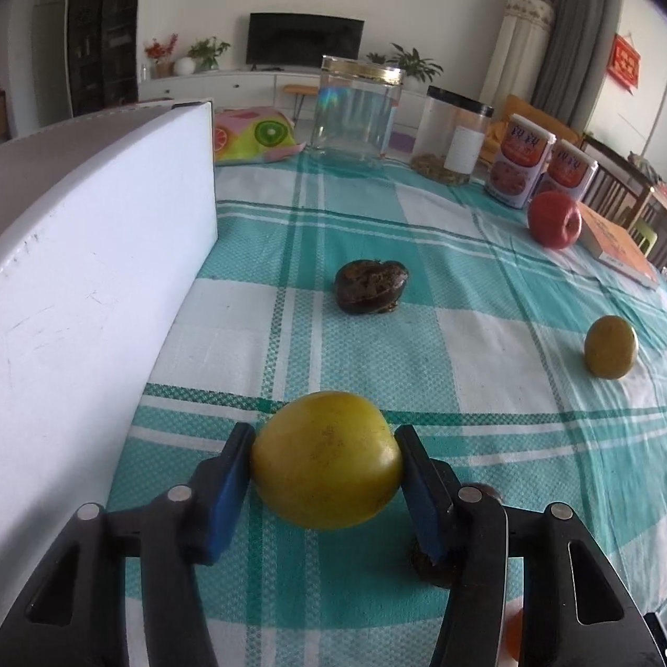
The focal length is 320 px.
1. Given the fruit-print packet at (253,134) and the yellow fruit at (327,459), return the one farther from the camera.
The fruit-print packet.
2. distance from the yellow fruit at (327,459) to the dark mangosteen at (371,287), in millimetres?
105 mm.
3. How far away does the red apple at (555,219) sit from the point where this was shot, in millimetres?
263 mm.
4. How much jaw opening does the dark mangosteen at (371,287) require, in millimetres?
41 mm.
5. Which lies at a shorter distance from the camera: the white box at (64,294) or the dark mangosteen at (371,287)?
The white box.
